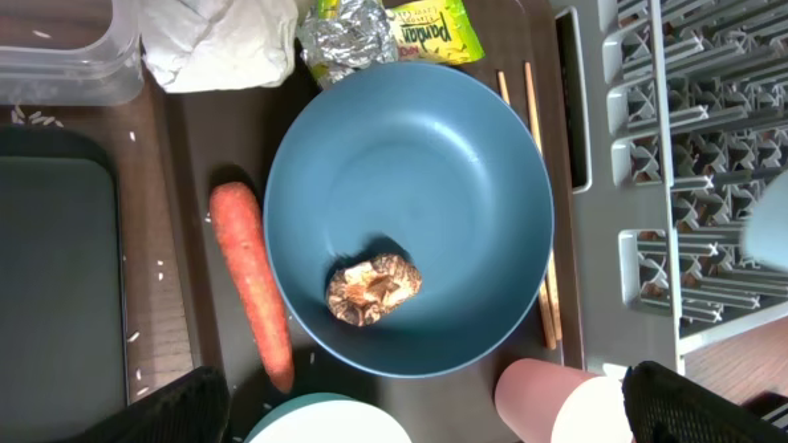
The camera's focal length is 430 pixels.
Input: Say how the jaws should travel, in their own frame, to arrive at the pink cup. [m] Digits only. Count right and up and forward as positive.
Output: (0.087, -0.153, 0.134)
Input: For this image, determine the depth of the chopstick at (549,334). [m] Digits only.
Output: 0.374
Input: Would the gripper have to move left or right to meet the chopstick at (549,334)?
Output: right
